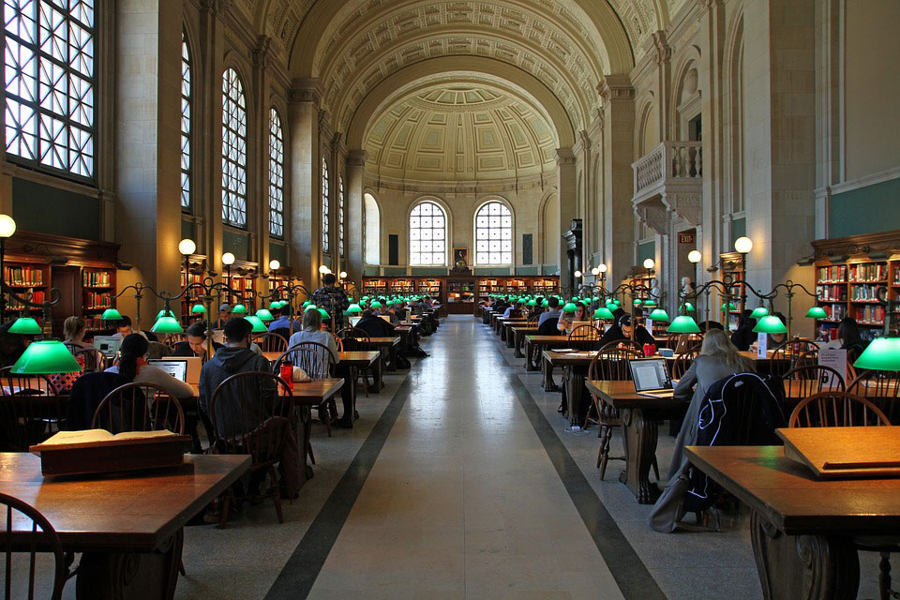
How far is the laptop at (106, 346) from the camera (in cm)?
657.0
